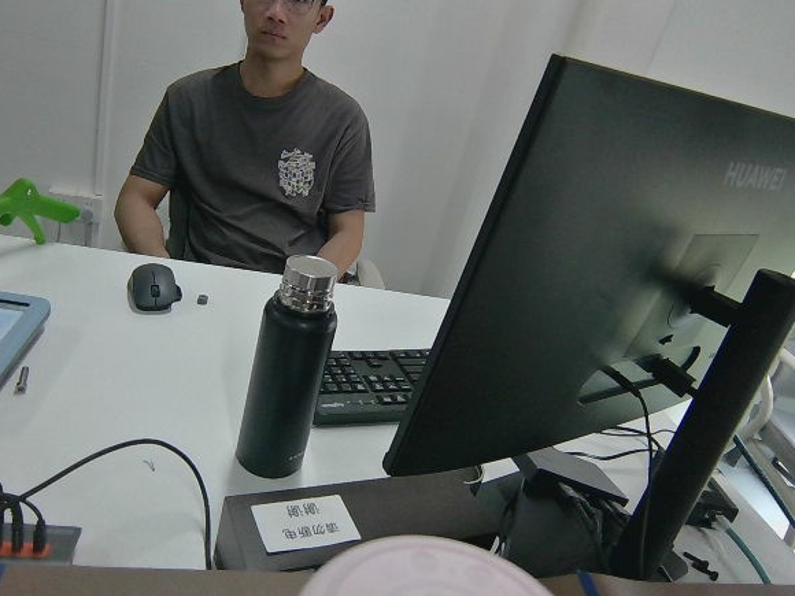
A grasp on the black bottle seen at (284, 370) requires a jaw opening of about 6.6 cm.
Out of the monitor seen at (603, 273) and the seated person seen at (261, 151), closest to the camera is the monitor.
